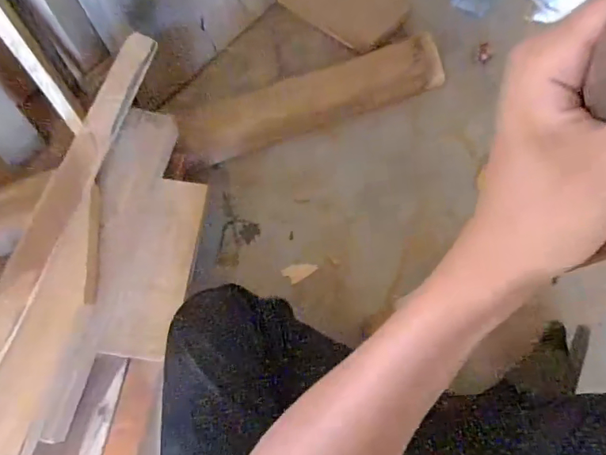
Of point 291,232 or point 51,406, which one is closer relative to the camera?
point 51,406

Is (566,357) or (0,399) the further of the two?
(566,357)

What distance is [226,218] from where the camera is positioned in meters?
0.80

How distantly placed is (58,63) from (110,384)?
1.891ft

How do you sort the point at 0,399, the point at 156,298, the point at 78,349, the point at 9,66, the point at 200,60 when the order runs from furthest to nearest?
the point at 200,60
the point at 9,66
the point at 156,298
the point at 78,349
the point at 0,399

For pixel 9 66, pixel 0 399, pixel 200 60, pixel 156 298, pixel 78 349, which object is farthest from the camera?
pixel 200 60

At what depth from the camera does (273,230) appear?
0.81m

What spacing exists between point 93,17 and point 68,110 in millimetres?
154

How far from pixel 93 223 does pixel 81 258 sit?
0.05 meters

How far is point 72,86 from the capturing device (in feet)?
2.93

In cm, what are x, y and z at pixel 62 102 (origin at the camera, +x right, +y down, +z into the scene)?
(-39.6, -20.5, 79.5)

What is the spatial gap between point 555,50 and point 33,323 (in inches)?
23.51

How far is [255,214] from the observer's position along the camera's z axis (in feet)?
2.67

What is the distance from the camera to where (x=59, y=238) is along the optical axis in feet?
2.00

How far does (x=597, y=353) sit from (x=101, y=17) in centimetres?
94.8

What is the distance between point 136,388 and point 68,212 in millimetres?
254

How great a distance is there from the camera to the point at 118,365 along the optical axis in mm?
658

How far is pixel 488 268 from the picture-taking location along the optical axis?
7.99 inches

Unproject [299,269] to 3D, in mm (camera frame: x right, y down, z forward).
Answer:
(-6, 66, 779)

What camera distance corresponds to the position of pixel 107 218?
65.3 centimetres

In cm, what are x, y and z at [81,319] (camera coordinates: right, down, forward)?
(-28.1, 11.7, 61.3)

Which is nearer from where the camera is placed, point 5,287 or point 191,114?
point 5,287

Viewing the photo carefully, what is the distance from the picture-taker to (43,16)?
2.621 ft
